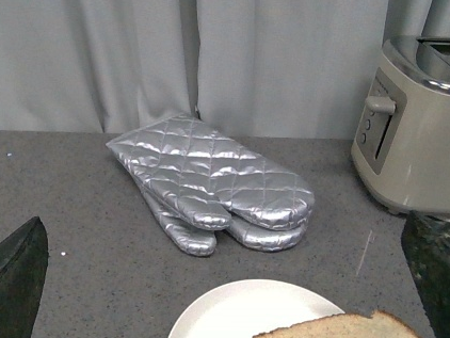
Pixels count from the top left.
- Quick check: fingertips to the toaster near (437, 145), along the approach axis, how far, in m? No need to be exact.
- 0.32 m
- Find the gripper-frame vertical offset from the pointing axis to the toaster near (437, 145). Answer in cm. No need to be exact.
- down 16 cm
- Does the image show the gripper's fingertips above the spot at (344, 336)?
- yes
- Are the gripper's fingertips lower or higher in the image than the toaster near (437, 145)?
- lower
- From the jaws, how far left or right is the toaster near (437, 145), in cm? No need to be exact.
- right 27 cm
